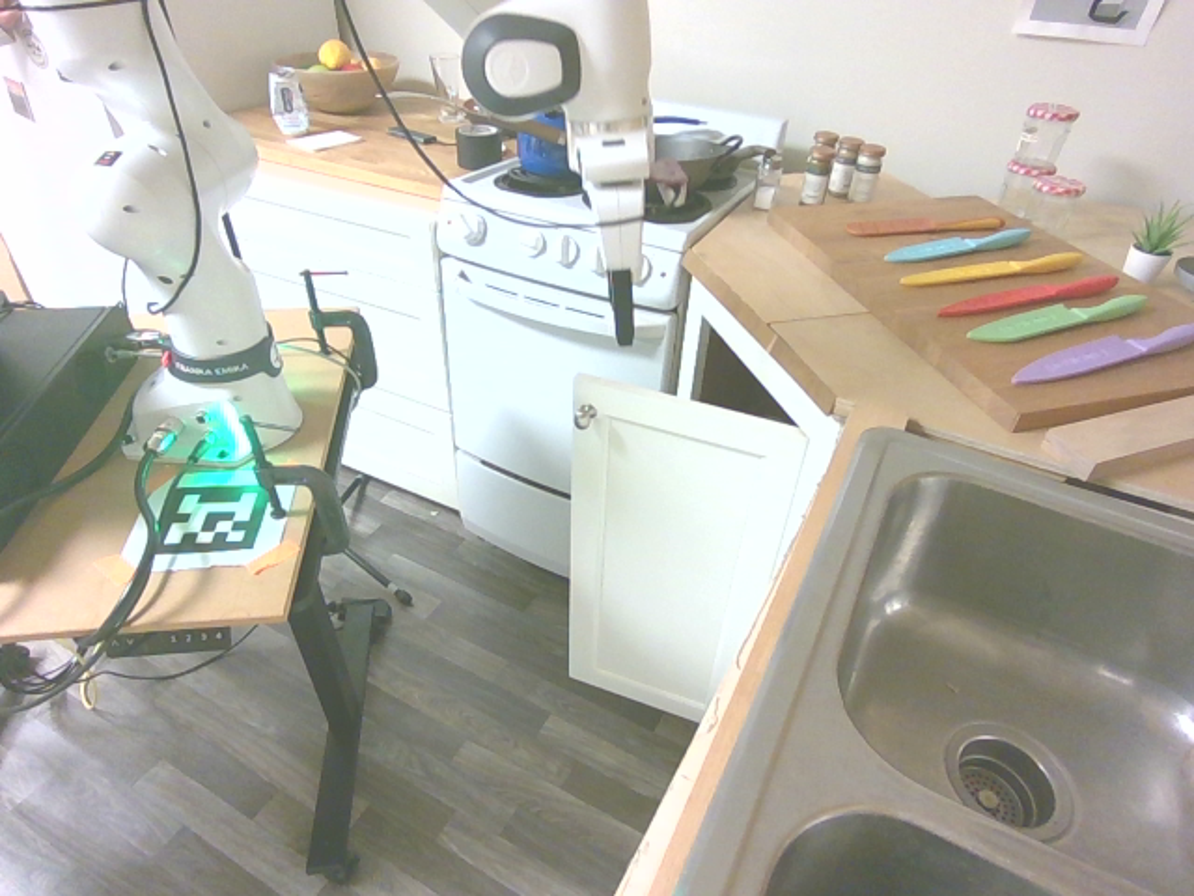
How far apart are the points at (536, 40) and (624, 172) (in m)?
0.13
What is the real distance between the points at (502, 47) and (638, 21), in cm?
12.5
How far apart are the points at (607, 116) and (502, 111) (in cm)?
9.7
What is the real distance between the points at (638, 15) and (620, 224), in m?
0.18
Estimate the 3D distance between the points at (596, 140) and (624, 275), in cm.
13.0
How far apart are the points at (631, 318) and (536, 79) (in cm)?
24.7
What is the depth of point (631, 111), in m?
0.69
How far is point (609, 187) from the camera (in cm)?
67.9
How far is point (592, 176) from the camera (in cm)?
67.2
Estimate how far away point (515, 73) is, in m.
0.65
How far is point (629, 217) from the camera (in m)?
0.68
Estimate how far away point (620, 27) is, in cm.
64.8
